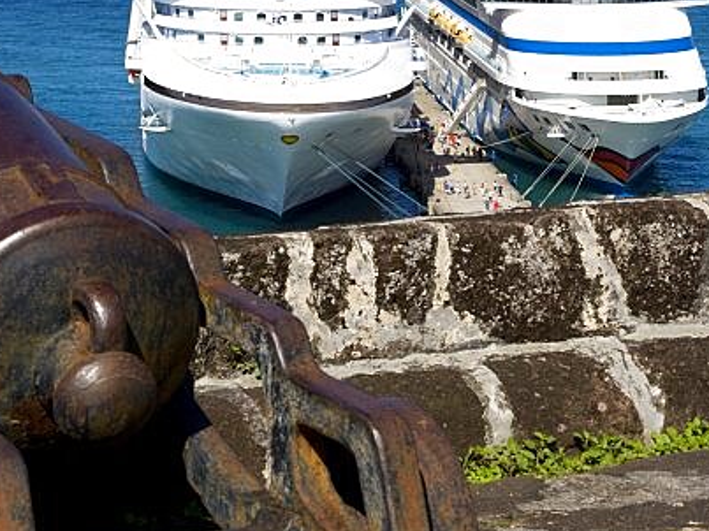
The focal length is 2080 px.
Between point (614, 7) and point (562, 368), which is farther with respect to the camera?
point (614, 7)

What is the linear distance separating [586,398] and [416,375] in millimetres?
417

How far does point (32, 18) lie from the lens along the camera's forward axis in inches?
2490

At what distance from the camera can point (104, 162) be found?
3.75 m

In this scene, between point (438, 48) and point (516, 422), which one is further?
point (438, 48)

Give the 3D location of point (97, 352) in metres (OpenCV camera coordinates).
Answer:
(-0.36, 0.12, 2.91)

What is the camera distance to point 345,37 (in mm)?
44996

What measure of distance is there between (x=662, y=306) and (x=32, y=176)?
2.43 metres

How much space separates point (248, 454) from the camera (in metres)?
4.45

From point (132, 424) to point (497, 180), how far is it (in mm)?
43510

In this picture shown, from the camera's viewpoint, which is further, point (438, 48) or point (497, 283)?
point (438, 48)

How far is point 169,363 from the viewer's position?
10.1ft

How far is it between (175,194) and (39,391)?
134ft

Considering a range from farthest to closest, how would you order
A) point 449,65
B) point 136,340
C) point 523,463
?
1. point 449,65
2. point 523,463
3. point 136,340

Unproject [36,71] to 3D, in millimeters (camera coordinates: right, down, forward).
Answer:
(-8219, -5019, 53715)

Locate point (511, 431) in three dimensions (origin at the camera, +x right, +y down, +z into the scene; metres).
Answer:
(0.35, 0.38, 4.73)

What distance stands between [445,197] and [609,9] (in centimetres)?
709

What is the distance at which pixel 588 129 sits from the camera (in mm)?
45419

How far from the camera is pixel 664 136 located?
44.7m

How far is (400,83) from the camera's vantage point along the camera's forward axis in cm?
4352

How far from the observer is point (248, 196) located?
4263cm

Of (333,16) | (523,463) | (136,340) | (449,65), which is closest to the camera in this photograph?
(136,340)

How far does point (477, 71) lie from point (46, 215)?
48.5 meters
